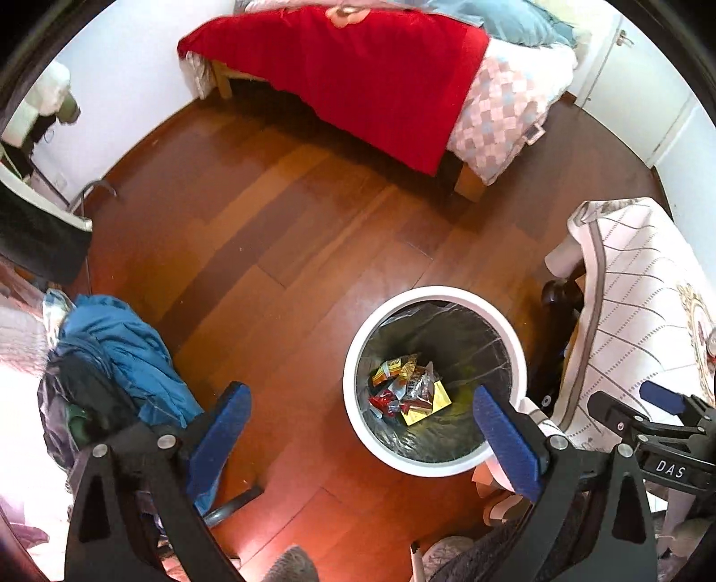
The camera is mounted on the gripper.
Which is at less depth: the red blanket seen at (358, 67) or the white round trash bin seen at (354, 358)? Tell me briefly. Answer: Looks like the white round trash bin.
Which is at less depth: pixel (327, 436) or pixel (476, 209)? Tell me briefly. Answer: Looks like pixel (327, 436).
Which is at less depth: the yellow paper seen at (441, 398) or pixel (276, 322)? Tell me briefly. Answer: Looks like the yellow paper seen at (441, 398).
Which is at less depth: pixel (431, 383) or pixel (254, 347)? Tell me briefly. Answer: Looks like pixel (431, 383).
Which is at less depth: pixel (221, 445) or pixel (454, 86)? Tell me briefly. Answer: Looks like pixel (221, 445).
